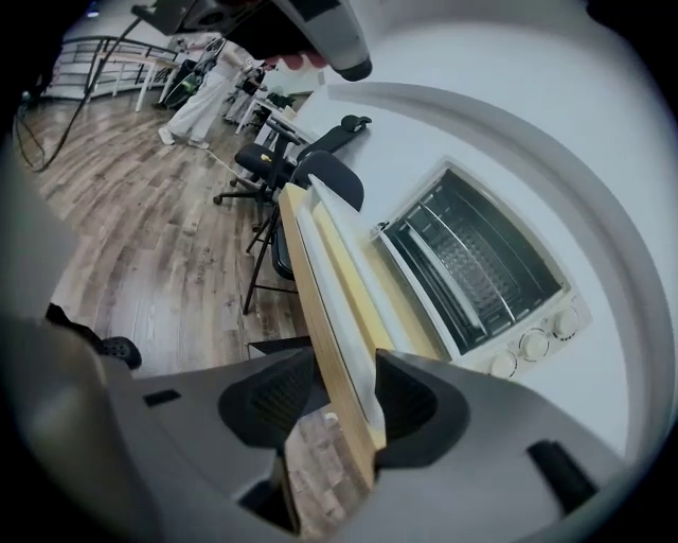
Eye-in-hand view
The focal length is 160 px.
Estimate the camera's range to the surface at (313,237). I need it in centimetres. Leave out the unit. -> 18.8
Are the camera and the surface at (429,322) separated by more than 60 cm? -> No.
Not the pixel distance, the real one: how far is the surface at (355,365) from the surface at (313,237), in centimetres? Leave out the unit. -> 14.3
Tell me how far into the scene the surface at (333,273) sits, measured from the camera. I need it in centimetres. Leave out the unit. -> 16.6
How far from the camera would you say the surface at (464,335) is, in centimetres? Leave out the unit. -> 27.0
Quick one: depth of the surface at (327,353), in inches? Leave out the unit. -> 5.2
